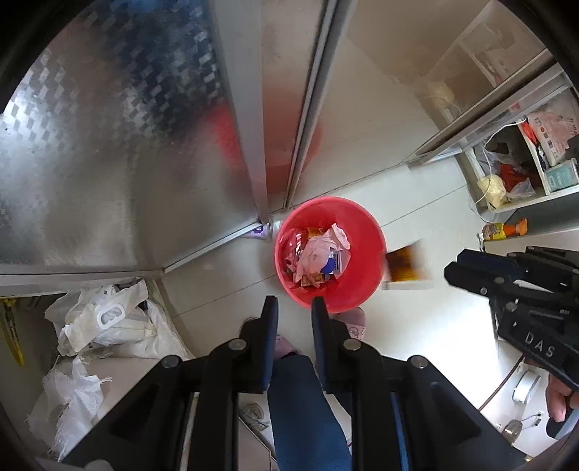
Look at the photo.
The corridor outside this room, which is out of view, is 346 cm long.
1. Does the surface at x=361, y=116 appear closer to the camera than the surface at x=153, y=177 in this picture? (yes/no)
no
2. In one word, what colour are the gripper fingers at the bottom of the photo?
Black
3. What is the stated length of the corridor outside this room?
346 cm
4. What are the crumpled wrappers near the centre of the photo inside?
A round red container
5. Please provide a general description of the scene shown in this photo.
The view looks down at a pale tiled floor between metallic panels, where a round red container holds crumpled wrappers and other litter. White plastic bags lie on the left, and shelves with assorted items stand on the right. Black gripper parts are visible at the bottom and right, and a person's feet and dark trouser legs appear near the bottom centre.
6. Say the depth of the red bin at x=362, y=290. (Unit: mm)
The red bin at x=362, y=290 sits about 415 millimeters away.
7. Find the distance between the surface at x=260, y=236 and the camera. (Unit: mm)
That's 592 millimeters.
